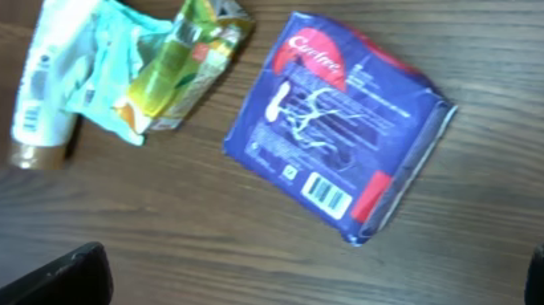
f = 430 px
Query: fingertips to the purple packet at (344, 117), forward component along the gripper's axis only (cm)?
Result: 19.0 cm
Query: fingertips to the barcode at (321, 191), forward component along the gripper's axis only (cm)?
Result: 17.3 cm
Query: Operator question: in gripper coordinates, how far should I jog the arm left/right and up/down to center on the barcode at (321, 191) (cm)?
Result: right 0.3 cm; down 10.3 cm
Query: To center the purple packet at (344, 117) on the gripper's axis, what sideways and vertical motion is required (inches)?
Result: right 0.7 in; down 2.2 in
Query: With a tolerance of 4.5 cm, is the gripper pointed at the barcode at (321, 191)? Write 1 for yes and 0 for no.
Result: 0
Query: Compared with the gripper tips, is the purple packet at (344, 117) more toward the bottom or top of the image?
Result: top
